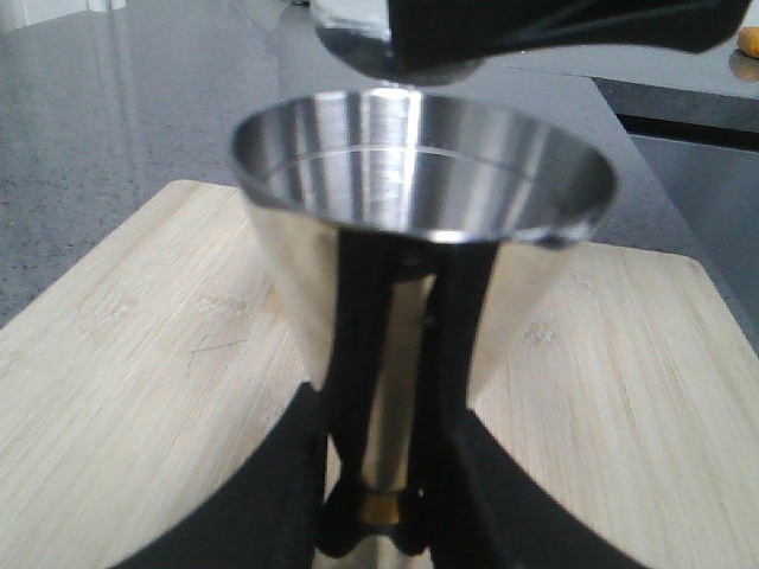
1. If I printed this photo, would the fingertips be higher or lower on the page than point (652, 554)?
higher
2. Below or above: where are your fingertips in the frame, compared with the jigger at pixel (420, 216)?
below
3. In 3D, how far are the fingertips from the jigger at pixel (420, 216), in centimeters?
4.9 centimeters
